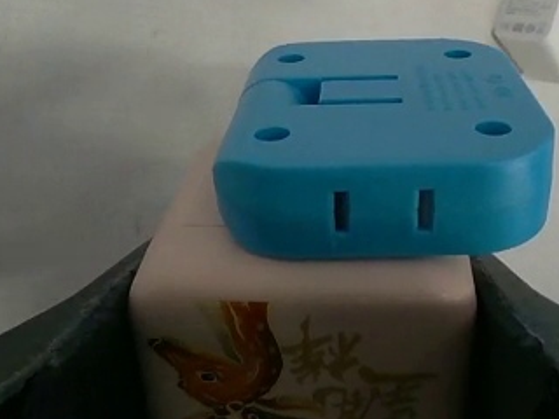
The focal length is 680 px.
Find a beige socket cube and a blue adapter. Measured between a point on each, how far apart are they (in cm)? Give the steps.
Beige socket cube: pixel (304, 383), depth ≈ 10.4 cm
Blue adapter: pixel (395, 147), depth ≈ 10.1 cm
Gap in the image plane ≈ 3.9 cm
Depth gap = 10.4 - 10.1 = 0.3 cm
Straight-line distance = √(gap in the image plane² + depth gap²) = √(3.9² + 0.3²) = 3.9 cm
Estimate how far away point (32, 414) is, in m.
0.078
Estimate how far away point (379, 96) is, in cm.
12.1
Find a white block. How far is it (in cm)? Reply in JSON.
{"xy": [542, 25], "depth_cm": 35.2}
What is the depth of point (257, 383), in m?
0.104
